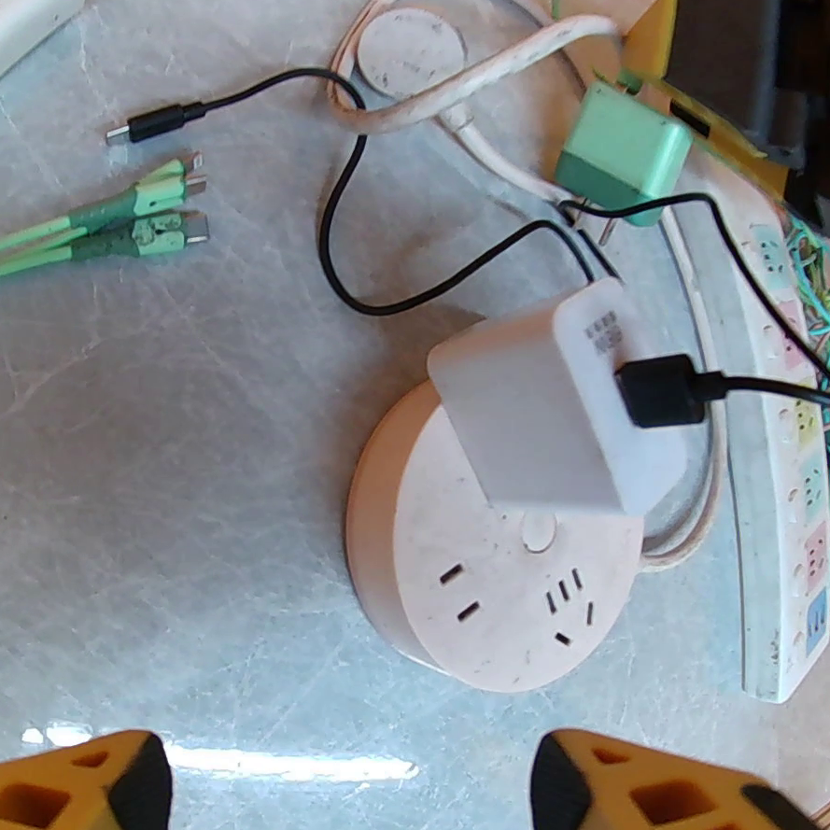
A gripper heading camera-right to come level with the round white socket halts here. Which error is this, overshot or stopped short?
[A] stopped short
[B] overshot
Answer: [A]
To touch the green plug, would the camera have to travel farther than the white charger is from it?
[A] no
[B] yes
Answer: [B]
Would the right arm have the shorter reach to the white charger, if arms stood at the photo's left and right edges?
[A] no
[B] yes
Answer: [B]
